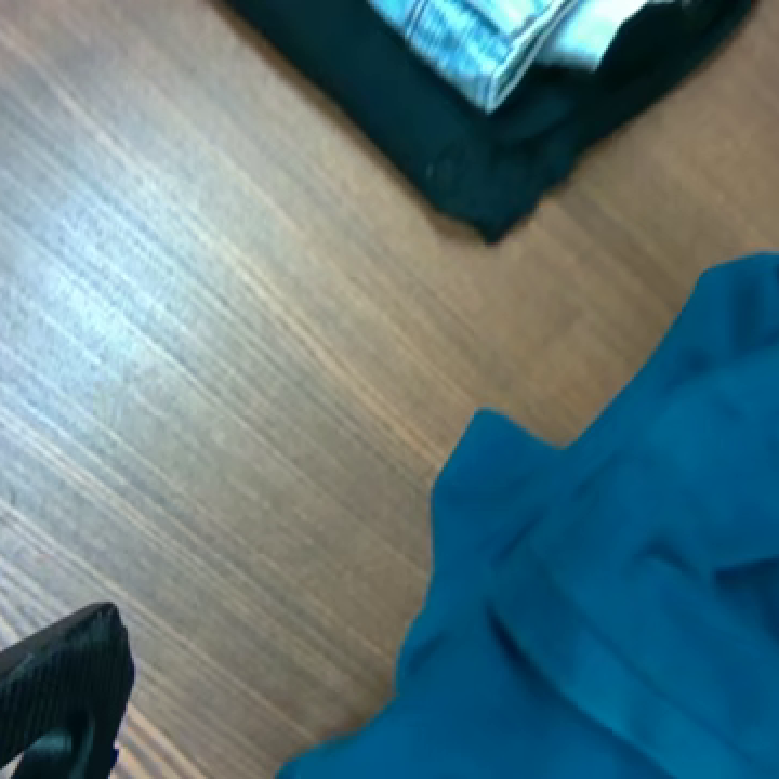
> In the gripper's frame of reference, is the black garment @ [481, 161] up or down from the jaws' axis, and how much? [millimetres] Use signs: + is down.
-32
> Distance the end effector must still advance to draw level with the black garment? [millimetres]
217
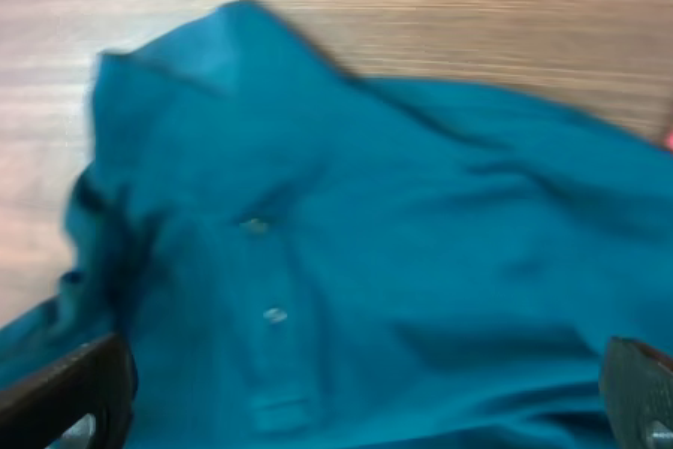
> Distance the end effector must still advance to draw level with the blue cloth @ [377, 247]? [millimetres]
189
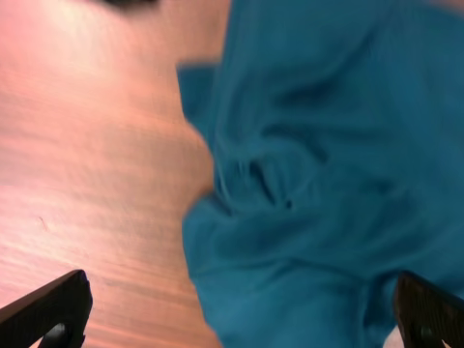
> Distance the end effector must still advance to draw level with the blue cloth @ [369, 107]? [millimetres]
194
